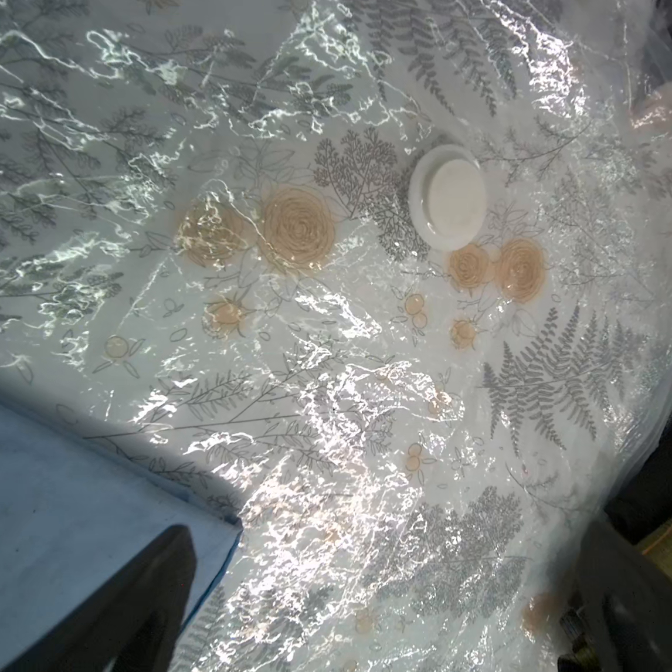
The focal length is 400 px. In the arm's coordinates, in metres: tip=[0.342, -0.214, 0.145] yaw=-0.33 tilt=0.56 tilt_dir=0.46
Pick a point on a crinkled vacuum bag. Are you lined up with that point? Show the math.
Crinkled vacuum bag: at (114, 157)
Spot straight below the gripper: (281, 399)
Offset right in the image ≈ -0.072 m
Offset up in the image ≈ 0.111 m
Image right, in the arm's axes = (cos(yaw), sin(yaw)) = (cos(-0.33), sin(-0.33)) = (0.946, -0.324)
Image up, in the arm's axes = (-sin(yaw), cos(yaw)) = (0.324, 0.946)
Move = offset right × image right + offset up × image up = -0.072 × (0.946, -0.324) + 0.111 × (0.324, 0.946) = (-0.032, 0.128) m
Goal = tip + move = (0.342, -0.214) + (-0.032, 0.128) = (0.310, -0.086) m
Length of the move = √((-0.032)² + 0.128²) = 0.132 m
Lined up (within 0.02 m)? 0.132 ≥ 0.02, so no
